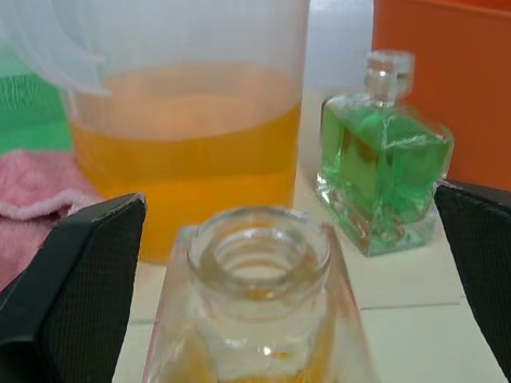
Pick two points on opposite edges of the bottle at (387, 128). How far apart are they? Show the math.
True span ≈ 13.3 cm
Opposite edges: (378, 254), (393, 51)
Apparent span = √((393 − 378)² + (254 − 51)²) = 204 px
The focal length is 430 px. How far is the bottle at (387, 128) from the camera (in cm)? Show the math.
Distance = focal length × true span ÷ apparent span = 430 × 13.3 ÷ 204 = 28.0 cm
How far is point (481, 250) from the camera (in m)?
0.081
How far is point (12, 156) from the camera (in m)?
0.301
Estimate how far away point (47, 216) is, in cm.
26.8
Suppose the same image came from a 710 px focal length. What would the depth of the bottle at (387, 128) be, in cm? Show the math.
Distance = focal length × true span ÷ apparent span = 710 × 13.3 ÷ 204 = 46.3 cm
